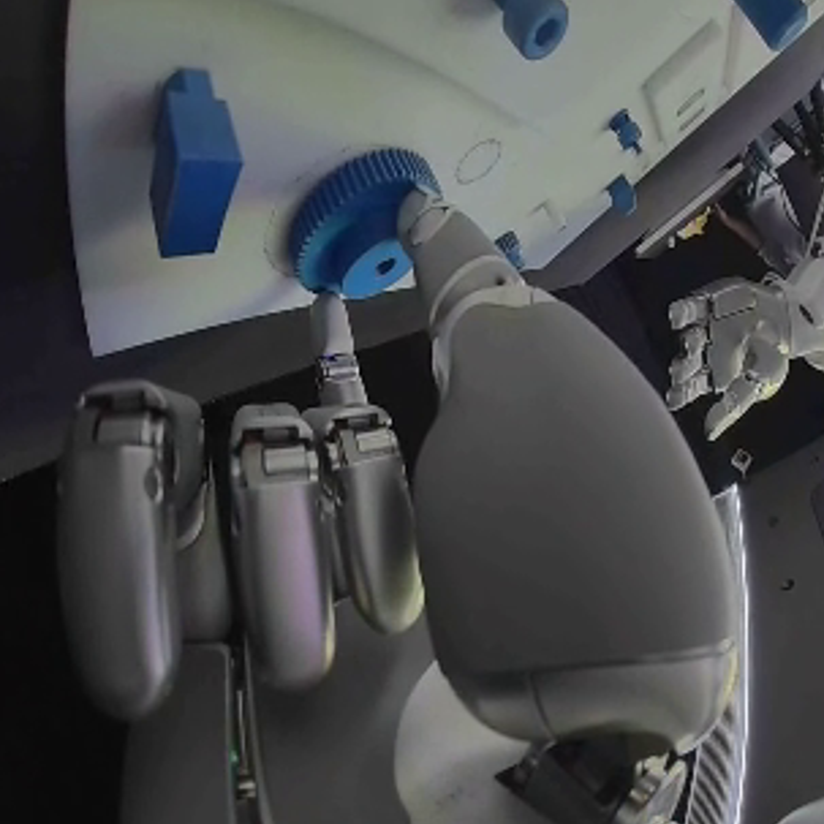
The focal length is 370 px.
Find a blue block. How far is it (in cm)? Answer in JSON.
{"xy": [199, 161], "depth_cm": 4.9}
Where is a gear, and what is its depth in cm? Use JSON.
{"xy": [360, 218], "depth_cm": 11.9}
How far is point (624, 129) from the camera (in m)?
0.170
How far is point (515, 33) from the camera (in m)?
0.063
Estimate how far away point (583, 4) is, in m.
0.078
